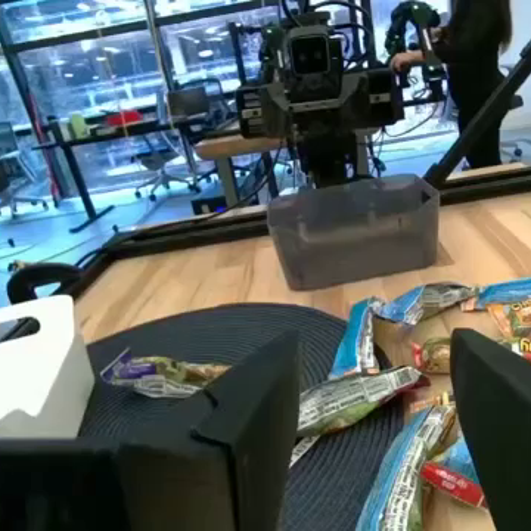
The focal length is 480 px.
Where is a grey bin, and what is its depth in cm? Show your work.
Position in the image: (353, 230)
Edges: (274, 246), (437, 214)
Span in pixels = √((437 - 274)² + (246 - 214)²) = 166 px
Actual span ≈ 18.8 cm
Depth = focal length · actual span / span in pixels = 480 · 18.8 / 166 = 54.4 cm
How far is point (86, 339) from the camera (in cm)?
52.6
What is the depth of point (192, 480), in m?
0.05
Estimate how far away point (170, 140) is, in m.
4.21
